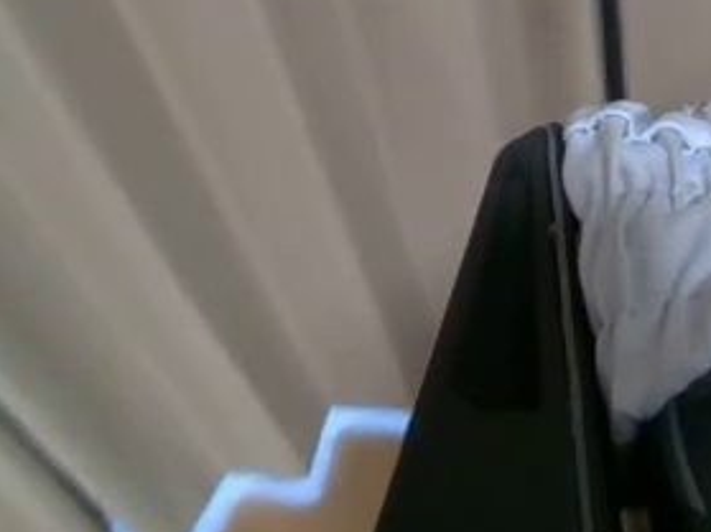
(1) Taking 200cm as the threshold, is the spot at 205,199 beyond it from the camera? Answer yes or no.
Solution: no
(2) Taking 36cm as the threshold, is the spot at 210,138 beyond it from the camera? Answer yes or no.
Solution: yes
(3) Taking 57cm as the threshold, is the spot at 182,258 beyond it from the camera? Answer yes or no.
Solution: yes
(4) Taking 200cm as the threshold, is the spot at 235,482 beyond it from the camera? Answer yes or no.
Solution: no
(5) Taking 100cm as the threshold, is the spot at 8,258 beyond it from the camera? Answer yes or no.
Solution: no
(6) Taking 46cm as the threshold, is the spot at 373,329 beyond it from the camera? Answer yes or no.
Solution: yes
